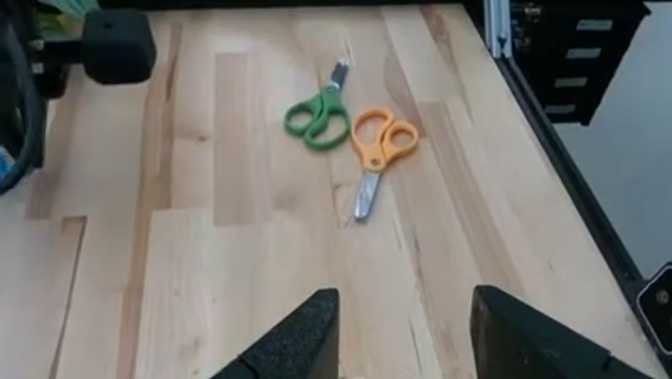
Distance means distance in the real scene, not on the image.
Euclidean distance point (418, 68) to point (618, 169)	1.4 m.
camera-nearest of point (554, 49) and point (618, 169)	Point (554, 49).
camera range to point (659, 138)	1.8 m.
